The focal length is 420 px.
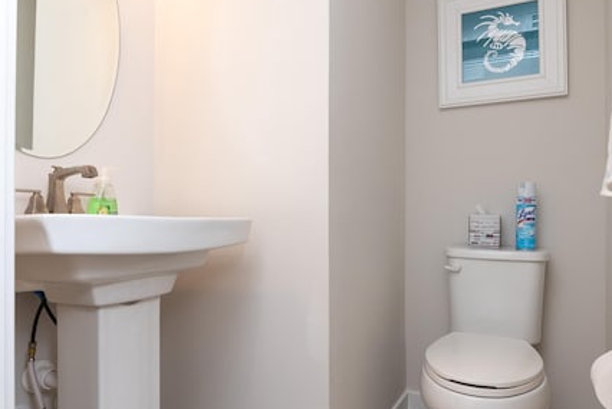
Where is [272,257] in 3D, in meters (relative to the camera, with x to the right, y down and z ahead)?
(-0.10, 0.16, 1.26)

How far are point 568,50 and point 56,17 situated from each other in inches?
69.9

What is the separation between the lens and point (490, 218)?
1.69 meters

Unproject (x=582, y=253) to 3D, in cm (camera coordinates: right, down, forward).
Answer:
(107, 19, 159)

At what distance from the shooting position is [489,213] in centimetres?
175

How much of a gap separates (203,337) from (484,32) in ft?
5.38

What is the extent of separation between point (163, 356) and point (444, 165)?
1371 mm

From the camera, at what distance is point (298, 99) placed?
1.25 m

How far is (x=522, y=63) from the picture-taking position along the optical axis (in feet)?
5.68

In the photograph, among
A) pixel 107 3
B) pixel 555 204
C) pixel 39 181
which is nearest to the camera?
pixel 39 181

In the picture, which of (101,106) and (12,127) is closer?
(12,127)

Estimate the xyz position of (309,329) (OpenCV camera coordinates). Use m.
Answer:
(0.01, 0.36, 1.18)

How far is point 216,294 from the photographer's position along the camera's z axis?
4.39ft

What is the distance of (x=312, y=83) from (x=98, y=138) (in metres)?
0.68

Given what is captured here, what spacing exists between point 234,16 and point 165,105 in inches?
15.4

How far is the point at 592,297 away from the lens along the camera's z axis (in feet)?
5.13

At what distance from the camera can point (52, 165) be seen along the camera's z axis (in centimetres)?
119

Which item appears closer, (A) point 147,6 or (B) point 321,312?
(B) point 321,312

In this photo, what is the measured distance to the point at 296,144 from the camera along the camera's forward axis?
1.25 m

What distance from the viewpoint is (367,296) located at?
144 cm

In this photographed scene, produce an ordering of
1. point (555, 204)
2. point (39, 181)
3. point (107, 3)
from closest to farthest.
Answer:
point (39, 181) → point (107, 3) → point (555, 204)

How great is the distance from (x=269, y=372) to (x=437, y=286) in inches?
35.7

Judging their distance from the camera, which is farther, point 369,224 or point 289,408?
point 369,224
